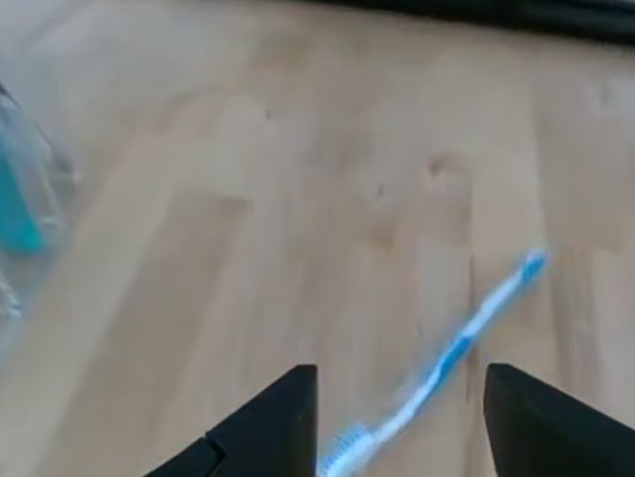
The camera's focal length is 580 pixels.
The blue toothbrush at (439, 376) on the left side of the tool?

no

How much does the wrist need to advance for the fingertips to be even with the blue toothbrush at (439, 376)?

15.5cm

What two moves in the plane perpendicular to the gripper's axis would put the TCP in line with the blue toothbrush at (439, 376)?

3.6cm to the right, 8.4cm down

